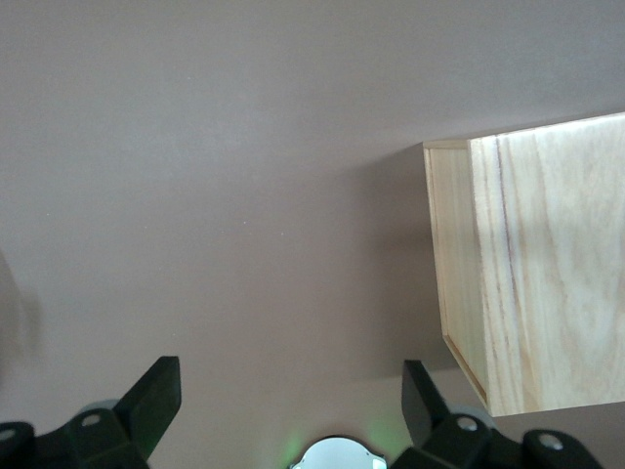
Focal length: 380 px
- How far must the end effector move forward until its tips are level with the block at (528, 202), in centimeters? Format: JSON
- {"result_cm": 25.2}
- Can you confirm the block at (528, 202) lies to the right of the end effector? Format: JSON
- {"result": true}
